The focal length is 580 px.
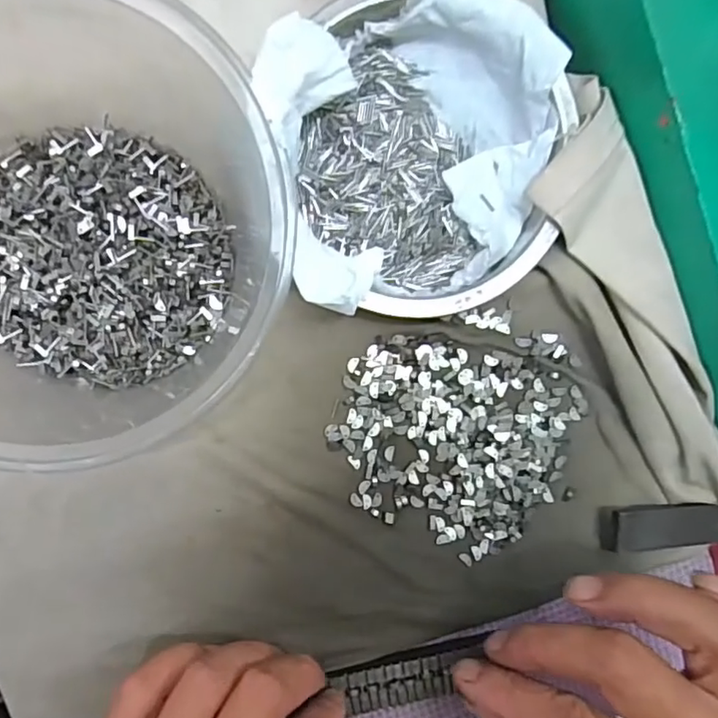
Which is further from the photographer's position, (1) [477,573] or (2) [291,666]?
(1) [477,573]

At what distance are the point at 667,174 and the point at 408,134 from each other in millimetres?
100

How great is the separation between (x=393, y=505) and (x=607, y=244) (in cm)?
13.5

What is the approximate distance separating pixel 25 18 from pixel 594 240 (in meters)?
0.210

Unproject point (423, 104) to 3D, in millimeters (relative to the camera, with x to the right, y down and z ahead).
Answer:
(26, -105, 253)

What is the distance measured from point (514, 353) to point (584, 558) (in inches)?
3.70

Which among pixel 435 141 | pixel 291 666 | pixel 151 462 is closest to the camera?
pixel 291 666

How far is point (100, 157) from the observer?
224 mm

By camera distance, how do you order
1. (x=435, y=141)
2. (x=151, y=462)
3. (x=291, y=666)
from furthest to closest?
1. (x=435, y=141)
2. (x=151, y=462)
3. (x=291, y=666)

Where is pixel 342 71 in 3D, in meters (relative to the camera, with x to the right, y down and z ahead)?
(-0.007, -0.108, 0.227)

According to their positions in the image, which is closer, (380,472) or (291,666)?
(291,666)

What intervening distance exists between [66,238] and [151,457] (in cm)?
8.9

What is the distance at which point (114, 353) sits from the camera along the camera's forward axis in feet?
0.744

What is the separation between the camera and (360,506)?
0.799 feet

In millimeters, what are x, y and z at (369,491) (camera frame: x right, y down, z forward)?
(4, 56, 244)

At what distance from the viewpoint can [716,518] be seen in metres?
0.261

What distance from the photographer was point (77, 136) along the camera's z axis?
22.3 cm

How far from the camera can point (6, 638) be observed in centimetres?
22.9

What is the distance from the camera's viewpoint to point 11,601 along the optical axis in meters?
0.227

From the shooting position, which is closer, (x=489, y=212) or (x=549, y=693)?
(x=549, y=693)

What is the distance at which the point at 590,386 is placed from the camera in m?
0.259

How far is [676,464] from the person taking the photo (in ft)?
0.824

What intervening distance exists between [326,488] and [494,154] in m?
0.155
